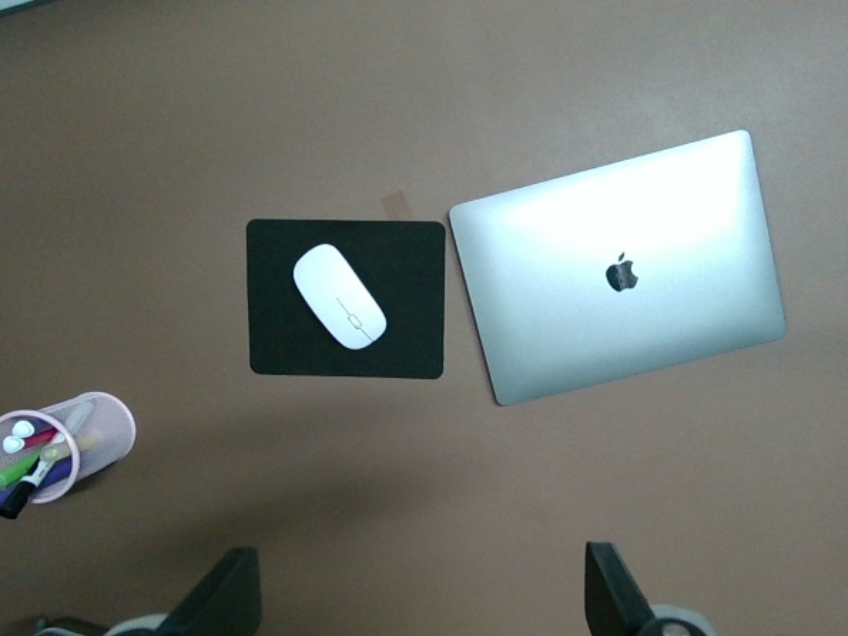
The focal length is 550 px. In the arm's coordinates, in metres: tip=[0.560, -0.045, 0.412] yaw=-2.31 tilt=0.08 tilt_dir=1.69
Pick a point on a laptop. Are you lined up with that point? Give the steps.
Laptop: pixel (613, 271)
Spot straight below the gripper: (471, 349)
Error right in the image ≈ 0.144 m
Error up in the image ≈ 0.078 m
Image right, in the arm's axes = (cos(yaw), sin(yaw)) = (cos(-2.31), sin(-2.31)) = (-0.674, -0.739)
Image up, in the arm's axes = (-sin(yaw), cos(yaw)) = (0.739, -0.674)
Move = error right × image right + error up × image up = 0.144 × (-0.674, -0.739) + 0.078 × (0.739, -0.674) = (-0.039, -0.159) m
New position = tip + move = (0.560, -0.045) + (-0.039, -0.159) = (0.521, -0.204) m
Length of the move = √((-0.039)² + (-0.159)²) = 0.164 m
Lined up (within 0.02 m)? 0.164 ≥ 0.02, so no
